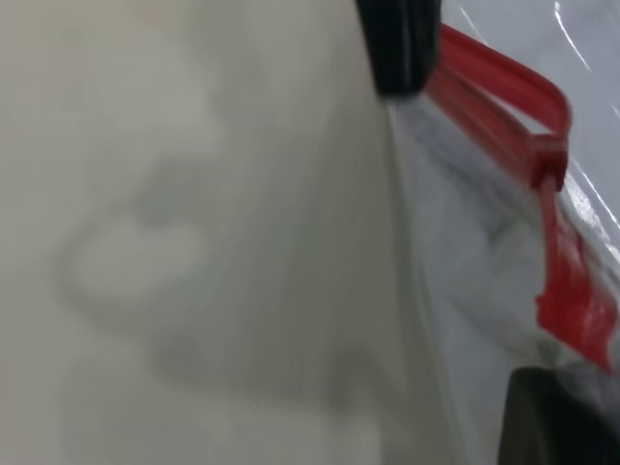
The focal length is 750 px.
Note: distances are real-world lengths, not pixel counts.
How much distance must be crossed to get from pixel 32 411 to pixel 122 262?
0.047 meters

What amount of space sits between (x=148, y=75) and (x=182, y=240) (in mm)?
62

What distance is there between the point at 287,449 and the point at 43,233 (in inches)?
3.73

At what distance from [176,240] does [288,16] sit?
9.0cm

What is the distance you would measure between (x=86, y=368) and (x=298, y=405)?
0.058 meters

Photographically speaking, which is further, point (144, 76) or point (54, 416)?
point (144, 76)

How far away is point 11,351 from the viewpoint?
20.2 cm

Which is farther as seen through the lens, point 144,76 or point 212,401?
point 144,76

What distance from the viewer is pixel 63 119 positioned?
237mm

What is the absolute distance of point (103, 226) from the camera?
8.64 inches

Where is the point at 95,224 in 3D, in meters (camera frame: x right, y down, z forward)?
(-0.063, -0.002, 0.220)

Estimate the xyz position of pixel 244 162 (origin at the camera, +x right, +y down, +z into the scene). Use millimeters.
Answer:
(-20, -21, 230)

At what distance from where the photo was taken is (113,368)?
0.200 meters

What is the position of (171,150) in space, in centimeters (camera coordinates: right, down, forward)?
(-4.3, -2.5, 23.2)

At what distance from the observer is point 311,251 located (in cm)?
21.6

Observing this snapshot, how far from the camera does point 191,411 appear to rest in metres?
0.195

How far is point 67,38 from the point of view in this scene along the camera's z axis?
0.252 meters

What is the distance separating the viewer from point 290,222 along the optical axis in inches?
8.66

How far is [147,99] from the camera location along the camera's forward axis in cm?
24.1

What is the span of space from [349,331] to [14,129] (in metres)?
0.123

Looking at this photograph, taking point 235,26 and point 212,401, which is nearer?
point 212,401
